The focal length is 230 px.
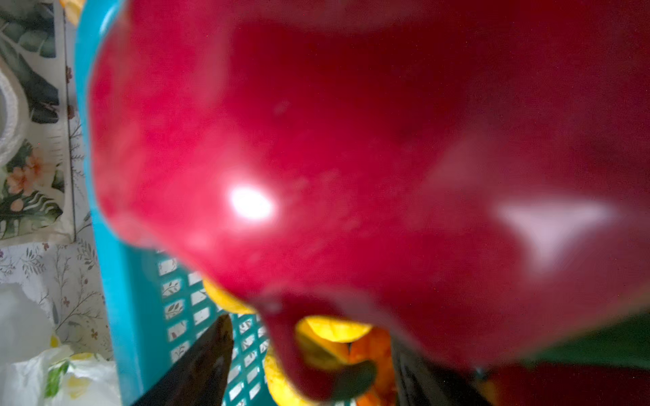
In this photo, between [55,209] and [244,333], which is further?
[55,209]

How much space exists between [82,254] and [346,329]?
1.136ft

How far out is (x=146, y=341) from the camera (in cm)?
10.5

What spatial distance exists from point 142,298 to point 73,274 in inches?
11.88

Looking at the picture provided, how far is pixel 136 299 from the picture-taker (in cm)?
10.4

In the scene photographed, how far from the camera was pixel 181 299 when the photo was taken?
0.120 m

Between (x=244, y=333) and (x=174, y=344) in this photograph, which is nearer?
(x=174, y=344)

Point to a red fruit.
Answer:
[351, 140]

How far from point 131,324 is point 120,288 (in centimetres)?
1.6

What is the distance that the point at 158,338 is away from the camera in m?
0.110

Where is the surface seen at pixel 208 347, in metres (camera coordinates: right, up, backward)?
(-0.034, -0.046, -0.074)

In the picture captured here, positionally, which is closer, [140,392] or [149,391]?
[149,391]

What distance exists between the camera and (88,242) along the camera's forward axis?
27.8cm

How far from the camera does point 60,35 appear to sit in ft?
0.850

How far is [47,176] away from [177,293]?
0.293 m

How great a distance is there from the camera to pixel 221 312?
139 mm

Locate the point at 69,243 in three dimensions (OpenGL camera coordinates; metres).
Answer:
(-0.305, -0.053, -0.285)

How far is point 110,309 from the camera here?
0.104m
